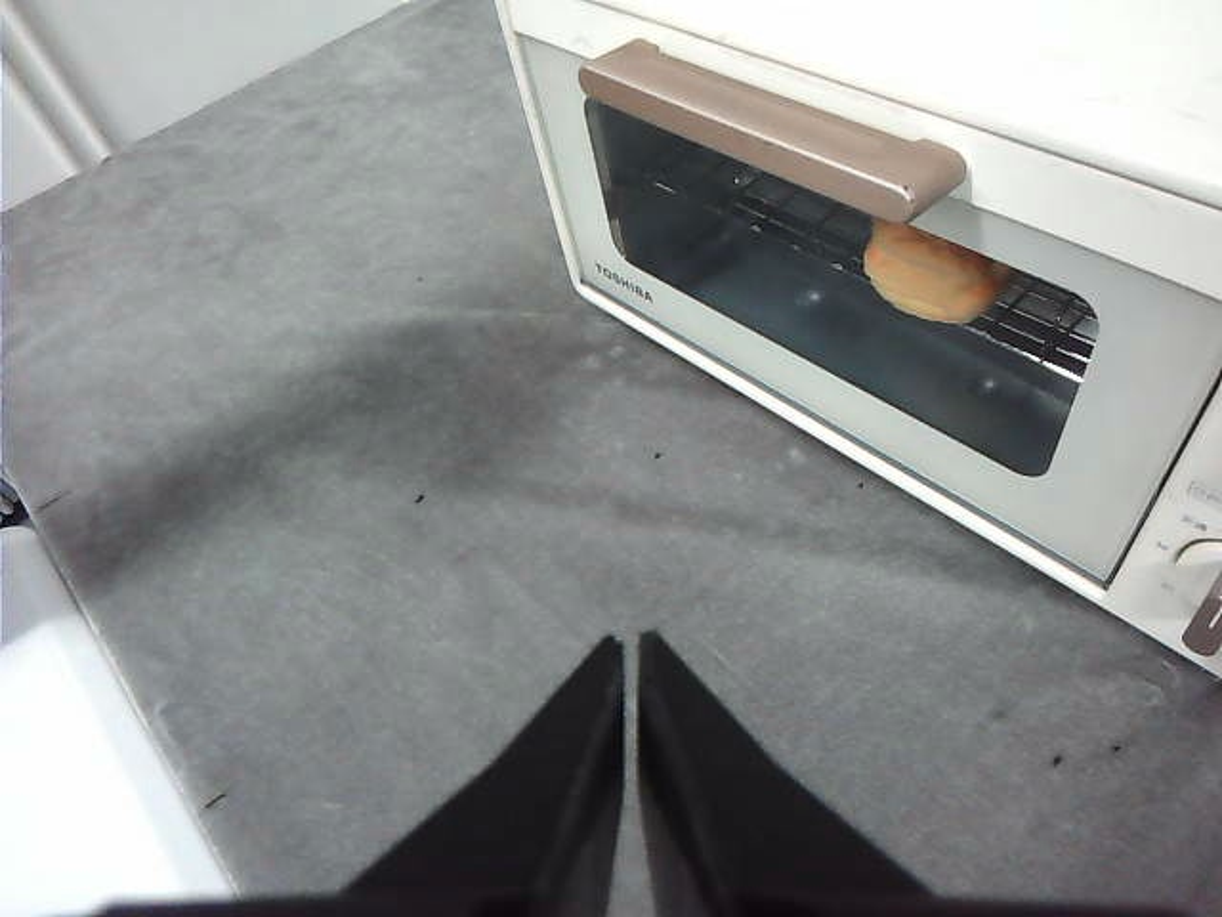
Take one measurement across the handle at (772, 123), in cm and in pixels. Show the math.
Physical span ≈ 2.3 cm
Opposite edges: (757, 167), (781, 98)
Apparent span = √((781 - 757)² + (167 - 98)²) = 73 px
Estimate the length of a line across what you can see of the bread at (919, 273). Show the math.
Physical span ≈ 4.8 cm
Opposite edges: (865, 252), (990, 301)
Apparent span = √((990 - 865)² + (301 - 252)²) = 134 px
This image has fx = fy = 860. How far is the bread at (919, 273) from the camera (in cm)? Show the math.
Distance = focal length · physical span / apparent span = 860 · 4.8 / 134 = 30.8 cm
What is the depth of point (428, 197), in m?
0.603
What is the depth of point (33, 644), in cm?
41.9
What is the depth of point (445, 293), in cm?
53.5
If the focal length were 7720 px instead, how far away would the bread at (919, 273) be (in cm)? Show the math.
Distance = focal length · physical span / apparent span = 7720 · 4.8 / 134 = 276.5 cm
